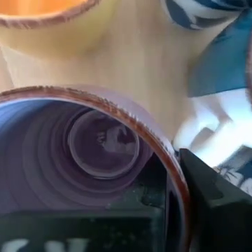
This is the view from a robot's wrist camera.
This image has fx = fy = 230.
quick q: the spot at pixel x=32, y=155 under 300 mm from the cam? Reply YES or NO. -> YES.
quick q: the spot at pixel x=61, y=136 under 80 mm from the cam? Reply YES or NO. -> NO.
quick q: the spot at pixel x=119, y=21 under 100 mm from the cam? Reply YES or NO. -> NO.
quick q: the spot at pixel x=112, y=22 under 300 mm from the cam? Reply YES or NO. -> YES.
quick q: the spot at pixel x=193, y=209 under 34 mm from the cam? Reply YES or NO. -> NO.
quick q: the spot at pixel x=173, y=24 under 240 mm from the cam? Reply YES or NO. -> YES.
